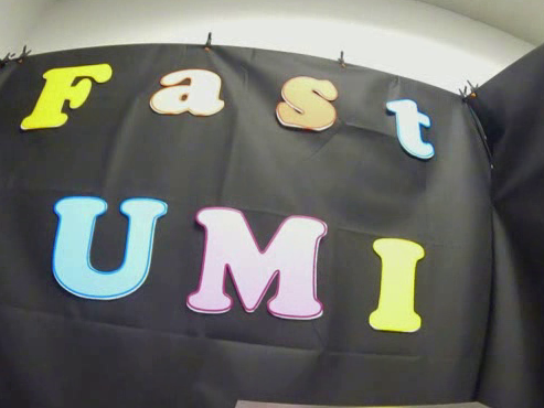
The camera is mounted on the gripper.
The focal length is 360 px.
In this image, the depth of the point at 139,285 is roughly 28 centimetres.
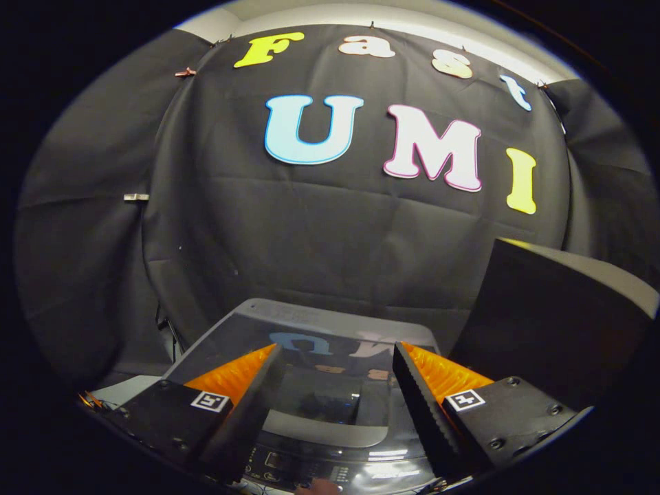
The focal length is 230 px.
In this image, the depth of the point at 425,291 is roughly 23 centimetres.
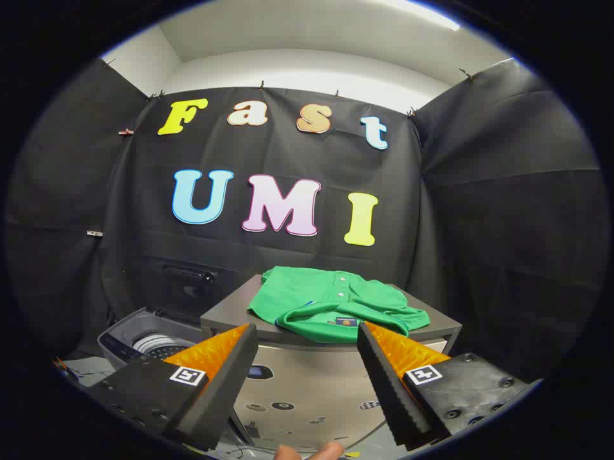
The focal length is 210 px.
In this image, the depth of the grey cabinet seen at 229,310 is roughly 29 centimetres.
